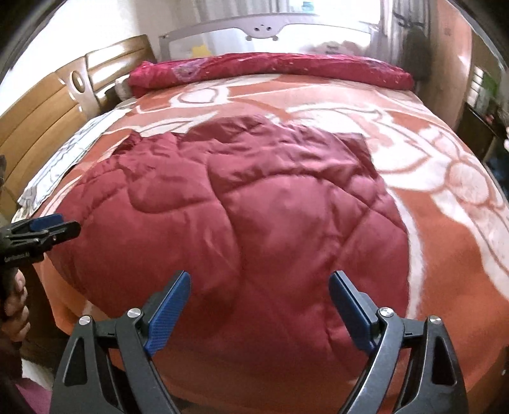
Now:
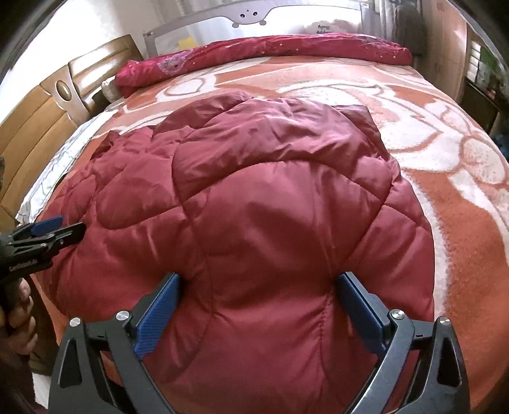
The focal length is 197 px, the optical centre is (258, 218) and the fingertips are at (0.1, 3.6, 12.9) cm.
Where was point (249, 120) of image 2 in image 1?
[270, 144]
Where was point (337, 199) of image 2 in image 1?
[335, 204]
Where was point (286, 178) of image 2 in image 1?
[298, 187]
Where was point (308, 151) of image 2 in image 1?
[315, 170]
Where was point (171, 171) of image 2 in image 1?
[207, 174]
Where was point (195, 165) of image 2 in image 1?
[230, 172]
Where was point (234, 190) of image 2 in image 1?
[261, 192]
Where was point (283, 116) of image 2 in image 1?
[296, 144]
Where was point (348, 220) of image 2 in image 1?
[344, 221]
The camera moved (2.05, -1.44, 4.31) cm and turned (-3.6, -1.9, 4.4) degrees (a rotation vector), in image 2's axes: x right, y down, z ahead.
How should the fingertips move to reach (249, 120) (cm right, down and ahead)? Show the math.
In image 1: (270, 144)
Lens distortion: too large to triangulate
Depth ≈ 15.9 cm
Right of the camera ≈ -0.8 cm
Down from the camera ≈ -8.7 cm
Offset = (right, down, depth) - fingertips = (-0.8, -8.7, 15.9) - (0.1, 3.6, 12.9) = (-0.9, -12.3, 3.0) cm
Between the fingers? no
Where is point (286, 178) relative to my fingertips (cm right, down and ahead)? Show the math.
In image 1: (298, 187)
Lens distortion: too large to triangulate
Depth ≈ 12.1 cm
Right of the camera = (x - centre x) · depth / focal length = (286 - 258) · 12.1 / 197 = 1.7 cm
Down from the camera = (y - centre y) · depth / focal length = (178 - 218) · 12.1 / 197 = -2.5 cm
Offset = (right, down, depth) - fingertips = (1.7, -2.5, 12.1) - (0.1, 3.6, 12.9) = (1.6, -6.1, -0.8) cm
Between the fingers? no
